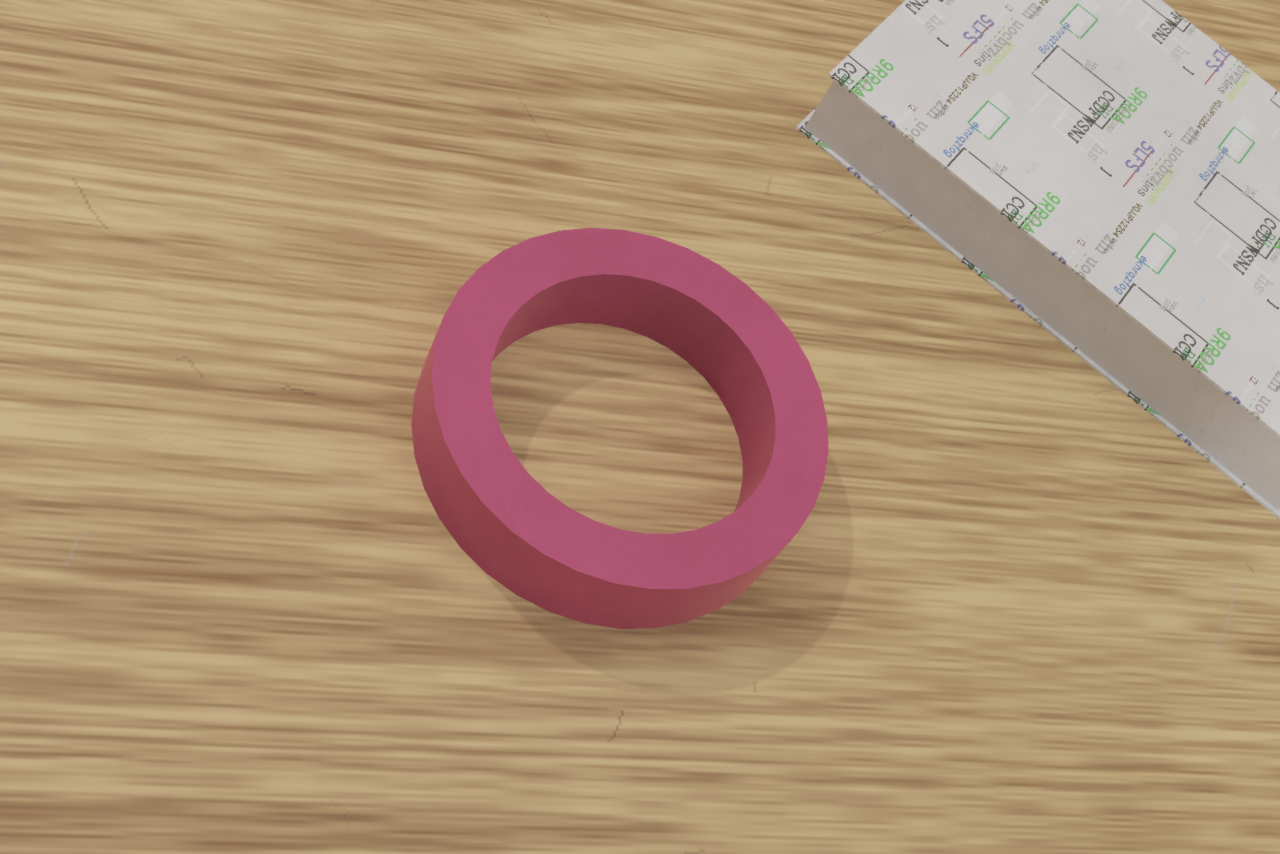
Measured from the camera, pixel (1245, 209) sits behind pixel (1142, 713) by 0.075m.
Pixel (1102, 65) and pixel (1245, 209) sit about 0.064m from each other.
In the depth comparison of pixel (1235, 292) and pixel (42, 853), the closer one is pixel (42, 853).
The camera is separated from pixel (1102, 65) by 0.578m.
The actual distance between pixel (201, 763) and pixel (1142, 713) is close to 0.249m.
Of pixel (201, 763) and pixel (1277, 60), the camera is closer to pixel (201, 763).
